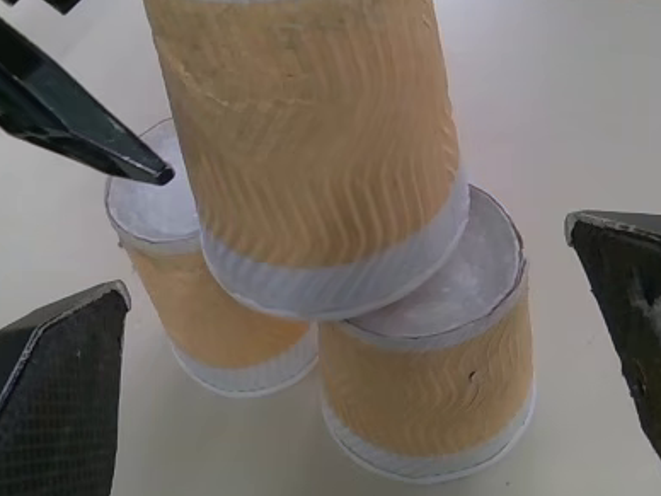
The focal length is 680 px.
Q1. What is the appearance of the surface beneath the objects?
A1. The surface is plain, smooth and pale.

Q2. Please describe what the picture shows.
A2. Three cup-like objects with tan, wavy-ridged bands and pale rims are shown, one above the other two, with dark gripper parts visible at the edges.

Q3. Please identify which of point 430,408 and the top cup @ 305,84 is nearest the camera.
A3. the top cup @ 305,84

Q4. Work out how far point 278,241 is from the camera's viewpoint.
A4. about 13.4 cm

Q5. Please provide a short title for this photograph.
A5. Three Tan-Banded Cups Near Gripper Fingers

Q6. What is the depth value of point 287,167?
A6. about 12.3 cm

